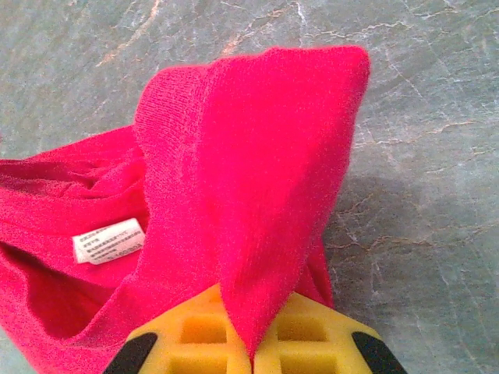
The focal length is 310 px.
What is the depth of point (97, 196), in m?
0.124
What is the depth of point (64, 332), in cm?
11.8
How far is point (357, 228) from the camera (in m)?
0.174
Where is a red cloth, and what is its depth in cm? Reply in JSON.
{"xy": [228, 167], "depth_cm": 5.8}
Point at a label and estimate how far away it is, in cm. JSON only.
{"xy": [104, 245], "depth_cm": 12.1}
